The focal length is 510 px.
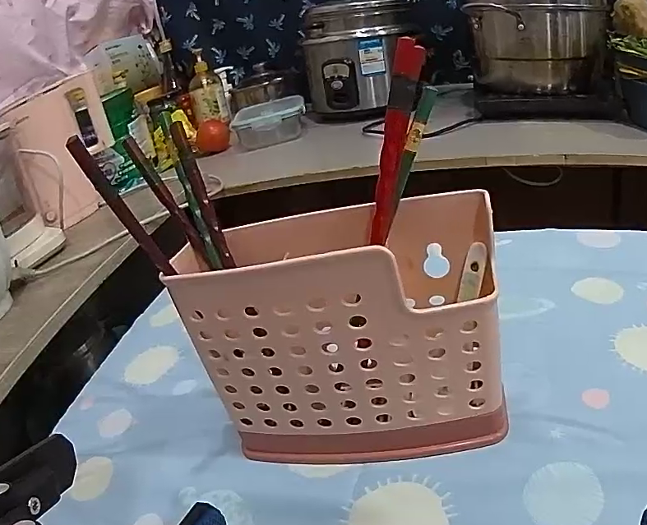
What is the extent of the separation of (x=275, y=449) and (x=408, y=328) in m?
0.14

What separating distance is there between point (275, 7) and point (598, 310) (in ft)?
3.87

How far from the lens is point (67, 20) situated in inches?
39.95

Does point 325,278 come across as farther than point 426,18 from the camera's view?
No

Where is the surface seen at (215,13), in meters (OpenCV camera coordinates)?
(-0.326, -0.696, 1.281)

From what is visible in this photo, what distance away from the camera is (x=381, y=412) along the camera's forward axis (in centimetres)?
29.1

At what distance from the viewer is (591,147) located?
2.240ft

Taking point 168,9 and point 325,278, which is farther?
point 168,9

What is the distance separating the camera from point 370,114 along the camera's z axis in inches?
40.65

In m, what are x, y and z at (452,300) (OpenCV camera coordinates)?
(0.081, 0.023, 0.312)

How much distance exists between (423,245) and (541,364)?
0.14 metres

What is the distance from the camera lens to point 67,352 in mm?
693

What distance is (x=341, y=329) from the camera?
268mm

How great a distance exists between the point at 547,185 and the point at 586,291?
439 mm

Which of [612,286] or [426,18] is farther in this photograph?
[426,18]

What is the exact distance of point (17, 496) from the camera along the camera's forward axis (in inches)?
4.20

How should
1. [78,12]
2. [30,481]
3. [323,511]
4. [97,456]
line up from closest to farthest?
[30,481]
[323,511]
[97,456]
[78,12]

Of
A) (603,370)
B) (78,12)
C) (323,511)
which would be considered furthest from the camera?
(78,12)

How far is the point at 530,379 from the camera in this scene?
33.0cm

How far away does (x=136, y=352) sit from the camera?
51.7cm

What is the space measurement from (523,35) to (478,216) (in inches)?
26.80

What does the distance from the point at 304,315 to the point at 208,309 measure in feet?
0.19

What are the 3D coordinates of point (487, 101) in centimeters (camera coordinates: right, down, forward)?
(28.4, -30.8, 87.9)
